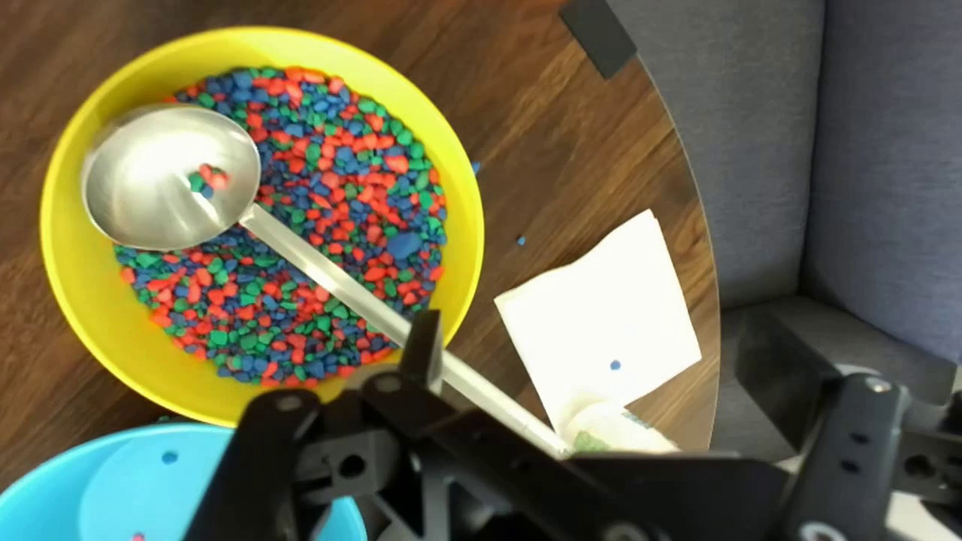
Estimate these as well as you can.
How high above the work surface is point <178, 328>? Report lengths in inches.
1.5
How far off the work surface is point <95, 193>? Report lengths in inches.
2.3
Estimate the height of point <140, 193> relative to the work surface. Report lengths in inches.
1.9
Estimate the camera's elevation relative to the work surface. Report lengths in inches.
12.4
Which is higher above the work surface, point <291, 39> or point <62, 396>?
point <291, 39>
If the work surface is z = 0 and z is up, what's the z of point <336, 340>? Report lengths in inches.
1.7
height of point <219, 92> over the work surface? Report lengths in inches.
1.5
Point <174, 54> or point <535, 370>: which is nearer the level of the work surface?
point <535, 370>
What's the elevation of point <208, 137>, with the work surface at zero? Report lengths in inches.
1.7
